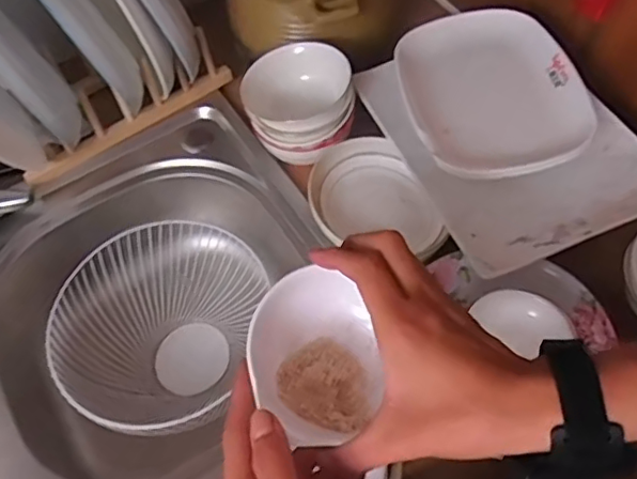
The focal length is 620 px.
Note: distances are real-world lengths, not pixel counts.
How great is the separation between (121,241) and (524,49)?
1.622ft

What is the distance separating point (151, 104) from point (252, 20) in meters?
0.16

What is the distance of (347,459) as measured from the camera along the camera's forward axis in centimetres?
35.2

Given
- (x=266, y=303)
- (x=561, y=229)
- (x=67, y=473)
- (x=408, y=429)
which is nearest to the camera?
(x=408, y=429)

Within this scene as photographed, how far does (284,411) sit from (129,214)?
46.5 centimetres

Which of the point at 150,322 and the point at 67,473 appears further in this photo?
the point at 150,322

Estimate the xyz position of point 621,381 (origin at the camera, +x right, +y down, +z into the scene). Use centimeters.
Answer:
(15.7, 7.3, 32.2)

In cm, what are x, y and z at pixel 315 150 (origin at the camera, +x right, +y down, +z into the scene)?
(-0.3, -9.4, 65.6)

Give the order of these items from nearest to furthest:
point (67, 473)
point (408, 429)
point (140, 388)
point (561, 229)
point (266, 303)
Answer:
1. point (408, 429)
2. point (266, 303)
3. point (561, 229)
4. point (67, 473)
5. point (140, 388)

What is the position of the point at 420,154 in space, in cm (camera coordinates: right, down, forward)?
(9.6, -8.0, 58.8)

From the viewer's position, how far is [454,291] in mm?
613

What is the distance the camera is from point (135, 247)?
2.476 feet

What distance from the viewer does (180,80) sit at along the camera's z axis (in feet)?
2.48

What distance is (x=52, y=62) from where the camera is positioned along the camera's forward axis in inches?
29.89

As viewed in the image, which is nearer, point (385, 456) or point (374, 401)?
point (385, 456)

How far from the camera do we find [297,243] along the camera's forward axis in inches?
27.07

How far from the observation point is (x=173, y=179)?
2.447 ft

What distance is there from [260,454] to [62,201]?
1.719 ft

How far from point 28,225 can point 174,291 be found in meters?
0.19

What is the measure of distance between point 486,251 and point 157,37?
0.40 m

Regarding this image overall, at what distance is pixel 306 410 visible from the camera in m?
0.38

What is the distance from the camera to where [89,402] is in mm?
699

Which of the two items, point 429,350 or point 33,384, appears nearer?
point 429,350
